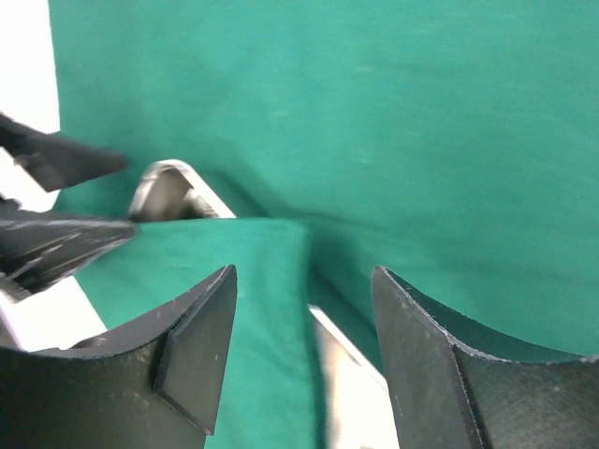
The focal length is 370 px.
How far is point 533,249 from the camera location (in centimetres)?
19.1

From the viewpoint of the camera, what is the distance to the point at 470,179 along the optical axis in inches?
7.98

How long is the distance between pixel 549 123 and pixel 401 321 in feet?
0.482

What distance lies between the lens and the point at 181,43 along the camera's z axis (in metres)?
0.294

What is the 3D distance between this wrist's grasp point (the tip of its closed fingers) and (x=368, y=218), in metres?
0.096

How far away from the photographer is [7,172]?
44.6cm

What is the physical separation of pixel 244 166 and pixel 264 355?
136mm

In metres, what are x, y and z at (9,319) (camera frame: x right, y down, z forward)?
(-0.402, 0.120, 0.491)

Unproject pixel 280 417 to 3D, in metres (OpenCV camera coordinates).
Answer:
(-0.017, 0.120, 0.234)

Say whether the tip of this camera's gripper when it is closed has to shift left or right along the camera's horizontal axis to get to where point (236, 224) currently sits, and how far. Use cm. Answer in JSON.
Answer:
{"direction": "left", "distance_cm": 4.3}

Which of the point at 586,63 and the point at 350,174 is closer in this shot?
the point at 586,63

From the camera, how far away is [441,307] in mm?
99

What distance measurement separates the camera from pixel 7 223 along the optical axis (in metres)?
0.217

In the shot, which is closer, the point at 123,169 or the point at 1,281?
the point at 1,281

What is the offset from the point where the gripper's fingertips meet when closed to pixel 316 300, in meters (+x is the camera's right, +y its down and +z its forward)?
(0.007, 0.025, 0.074)

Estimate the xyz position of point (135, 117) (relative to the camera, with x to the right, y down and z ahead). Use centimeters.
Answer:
(-15.5, -10.2, 33.0)

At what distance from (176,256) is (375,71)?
182 mm

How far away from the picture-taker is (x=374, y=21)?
21.9 cm

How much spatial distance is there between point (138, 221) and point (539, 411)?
277 millimetres

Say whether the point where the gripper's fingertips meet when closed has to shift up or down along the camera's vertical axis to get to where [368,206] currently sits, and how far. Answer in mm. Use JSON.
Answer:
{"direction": "up", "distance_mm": 33}

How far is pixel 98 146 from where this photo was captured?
359mm

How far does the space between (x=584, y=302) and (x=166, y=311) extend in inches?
7.76

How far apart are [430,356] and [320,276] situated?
0.576ft

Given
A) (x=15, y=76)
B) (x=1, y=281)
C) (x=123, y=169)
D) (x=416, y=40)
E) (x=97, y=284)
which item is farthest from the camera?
(x=15, y=76)

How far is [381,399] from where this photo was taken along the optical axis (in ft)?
0.757

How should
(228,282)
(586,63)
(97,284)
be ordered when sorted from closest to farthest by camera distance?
(228,282), (586,63), (97,284)

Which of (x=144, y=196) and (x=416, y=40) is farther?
(x=144, y=196)
